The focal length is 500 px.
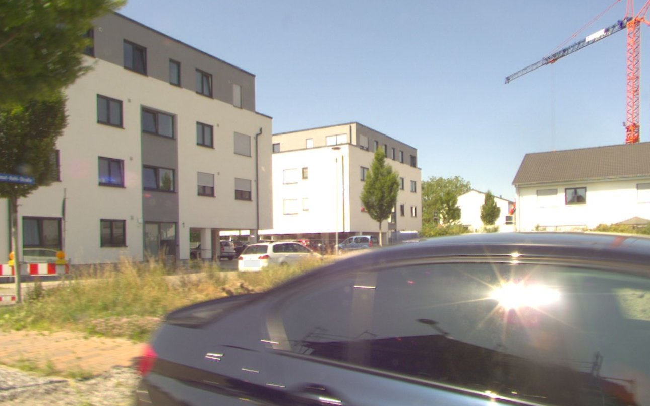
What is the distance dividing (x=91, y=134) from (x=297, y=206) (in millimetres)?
26298

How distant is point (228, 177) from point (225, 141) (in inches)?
83.3

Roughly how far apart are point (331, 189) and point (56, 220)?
2752cm

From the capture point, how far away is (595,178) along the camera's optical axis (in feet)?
124

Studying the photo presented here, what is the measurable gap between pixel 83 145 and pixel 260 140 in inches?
520

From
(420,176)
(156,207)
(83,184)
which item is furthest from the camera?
(420,176)

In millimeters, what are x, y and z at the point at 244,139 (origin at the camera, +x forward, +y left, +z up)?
(33029, 5293, 3957)

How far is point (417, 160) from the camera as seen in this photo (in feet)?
201

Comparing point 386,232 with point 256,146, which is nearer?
point 256,146

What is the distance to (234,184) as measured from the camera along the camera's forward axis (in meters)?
31.9

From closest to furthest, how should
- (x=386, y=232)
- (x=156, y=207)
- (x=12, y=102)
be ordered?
(x=12, y=102) → (x=156, y=207) → (x=386, y=232)

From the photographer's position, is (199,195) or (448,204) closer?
(199,195)

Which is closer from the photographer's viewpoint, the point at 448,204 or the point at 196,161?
the point at 196,161

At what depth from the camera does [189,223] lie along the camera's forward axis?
2830 centimetres

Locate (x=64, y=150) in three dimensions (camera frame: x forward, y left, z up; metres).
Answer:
(22.21, 11.49, 2.19)

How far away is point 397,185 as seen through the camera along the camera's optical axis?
28939mm

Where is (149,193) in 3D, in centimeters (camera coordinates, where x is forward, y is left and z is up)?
(2597, 915, 43)

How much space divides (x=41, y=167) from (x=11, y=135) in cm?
92

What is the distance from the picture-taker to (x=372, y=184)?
29188mm

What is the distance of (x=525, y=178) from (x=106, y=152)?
32545mm

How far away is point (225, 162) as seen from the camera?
102 feet

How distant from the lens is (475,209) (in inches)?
2664

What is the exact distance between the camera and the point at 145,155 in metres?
26.0
